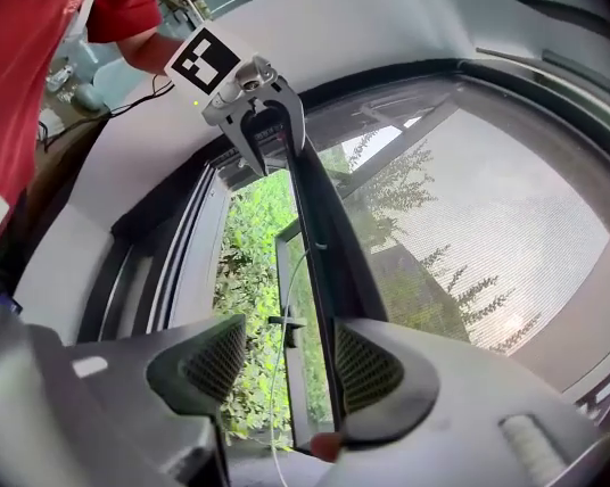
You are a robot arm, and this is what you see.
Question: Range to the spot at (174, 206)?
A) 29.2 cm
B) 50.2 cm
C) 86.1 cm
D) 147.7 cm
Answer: B

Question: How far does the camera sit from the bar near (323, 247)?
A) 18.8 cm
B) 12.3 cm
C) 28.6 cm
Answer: B

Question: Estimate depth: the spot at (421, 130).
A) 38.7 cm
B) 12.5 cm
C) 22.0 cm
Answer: A

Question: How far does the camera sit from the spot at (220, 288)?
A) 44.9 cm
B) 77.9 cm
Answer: A

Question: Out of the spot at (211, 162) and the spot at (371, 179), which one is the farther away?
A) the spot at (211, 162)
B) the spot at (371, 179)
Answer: B

